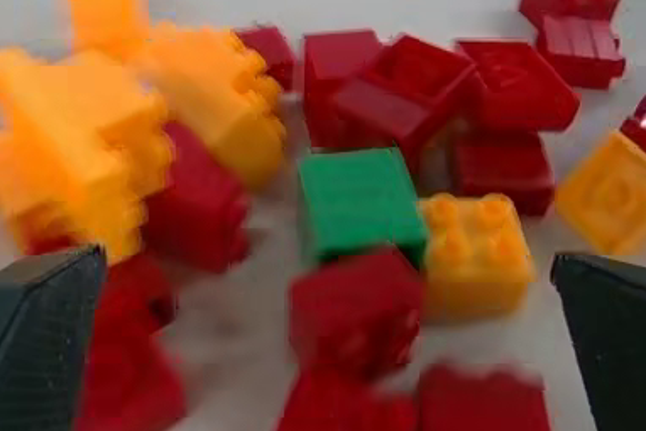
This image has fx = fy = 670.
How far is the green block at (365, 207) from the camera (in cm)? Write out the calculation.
True size ≈ 3.5 cm
Edges: (300, 207), (420, 207)
Apparent size = 420 - 300 = 120 px
Distance from the camera = focal length × true size / apparent size = 670 × 3.5 / 120 = 19.5 cm
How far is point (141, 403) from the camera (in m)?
0.167
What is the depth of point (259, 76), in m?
0.237
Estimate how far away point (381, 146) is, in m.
0.224
